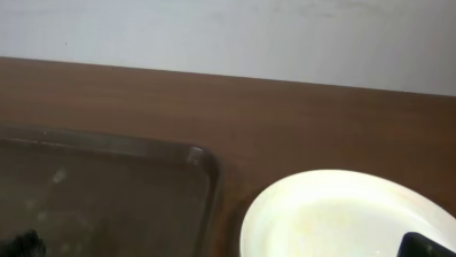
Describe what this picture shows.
A dark tray and a round cream plate sit on a brown surface in front of a pale wall, with black gripper tips at the lower edges.
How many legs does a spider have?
A spider has eight legs.
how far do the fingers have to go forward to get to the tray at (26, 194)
21.6 centimeters
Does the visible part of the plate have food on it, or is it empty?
It looks empty.
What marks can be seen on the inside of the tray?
Faint pale spots and smudges
